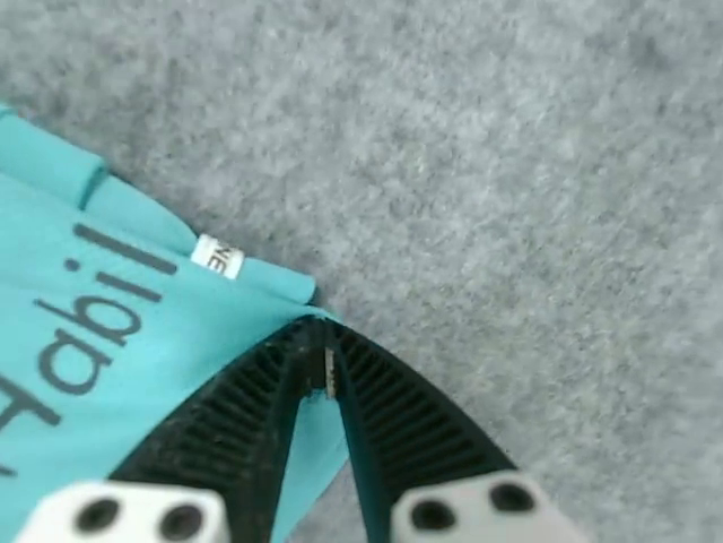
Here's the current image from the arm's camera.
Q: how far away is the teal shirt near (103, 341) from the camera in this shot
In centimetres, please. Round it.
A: Somewhere near 12 cm.
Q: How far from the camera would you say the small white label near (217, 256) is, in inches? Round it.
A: The small white label near (217, 256) sits about 5 in away.
